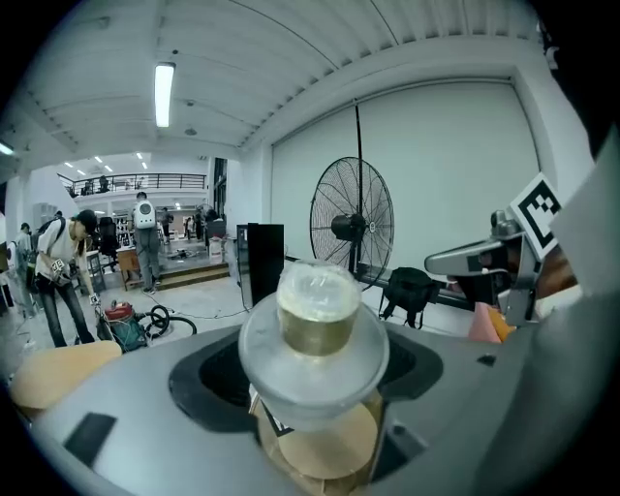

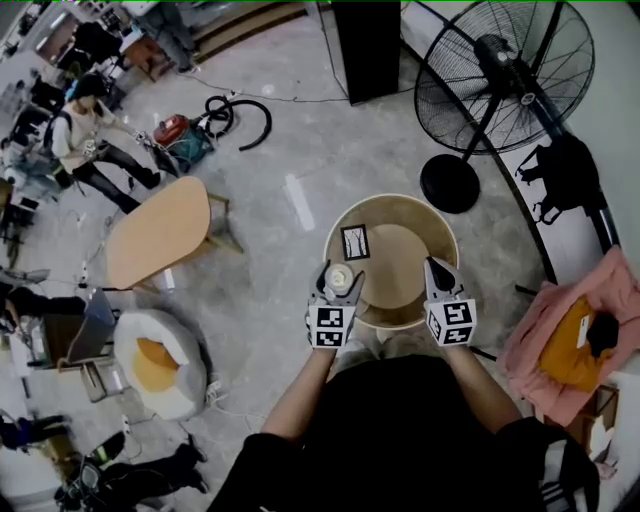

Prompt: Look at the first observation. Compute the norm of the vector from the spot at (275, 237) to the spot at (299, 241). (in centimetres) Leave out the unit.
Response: 80

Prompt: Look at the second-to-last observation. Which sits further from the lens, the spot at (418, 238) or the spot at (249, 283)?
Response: spot at (249, 283)

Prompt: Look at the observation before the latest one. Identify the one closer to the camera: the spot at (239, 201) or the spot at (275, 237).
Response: spot at (275, 237)

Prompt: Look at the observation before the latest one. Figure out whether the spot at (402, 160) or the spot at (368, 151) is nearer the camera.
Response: spot at (402, 160)

